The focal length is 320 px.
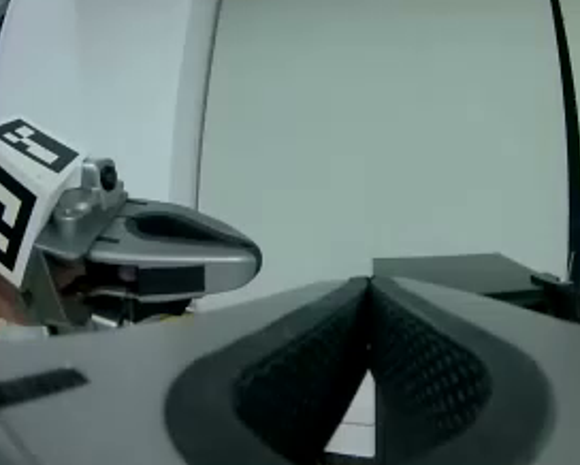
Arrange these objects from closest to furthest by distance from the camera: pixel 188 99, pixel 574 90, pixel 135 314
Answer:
pixel 135 314, pixel 574 90, pixel 188 99

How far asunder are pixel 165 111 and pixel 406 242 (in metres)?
1.236

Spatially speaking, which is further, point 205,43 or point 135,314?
point 205,43

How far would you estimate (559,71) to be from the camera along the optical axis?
3.074 ft

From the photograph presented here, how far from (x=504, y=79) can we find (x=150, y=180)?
1669 millimetres

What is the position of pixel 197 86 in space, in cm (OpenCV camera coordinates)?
(-49.0, -69.1, 150.7)

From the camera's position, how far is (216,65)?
152.1 cm

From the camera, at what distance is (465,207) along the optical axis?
1.201m

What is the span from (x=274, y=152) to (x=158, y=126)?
1.852 ft

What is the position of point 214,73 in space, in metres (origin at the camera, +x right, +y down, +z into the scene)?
(-0.420, -0.779, 1.531)

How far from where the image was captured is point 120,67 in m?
1.559

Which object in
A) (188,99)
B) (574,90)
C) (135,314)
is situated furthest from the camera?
(188,99)

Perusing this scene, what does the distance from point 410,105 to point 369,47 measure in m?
0.331

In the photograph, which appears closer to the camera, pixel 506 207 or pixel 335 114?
pixel 506 207

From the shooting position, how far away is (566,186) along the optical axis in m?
1.030

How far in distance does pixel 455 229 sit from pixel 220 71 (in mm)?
1351

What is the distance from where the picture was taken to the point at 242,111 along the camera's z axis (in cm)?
149.8

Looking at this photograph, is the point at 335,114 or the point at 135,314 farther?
the point at 335,114

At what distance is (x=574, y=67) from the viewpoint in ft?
2.948

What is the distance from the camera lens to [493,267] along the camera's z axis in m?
0.715

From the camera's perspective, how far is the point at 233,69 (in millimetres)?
1487

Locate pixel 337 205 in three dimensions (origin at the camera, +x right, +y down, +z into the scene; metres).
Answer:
(0.203, -0.110, 1.395)

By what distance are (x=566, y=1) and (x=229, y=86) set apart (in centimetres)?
171.4
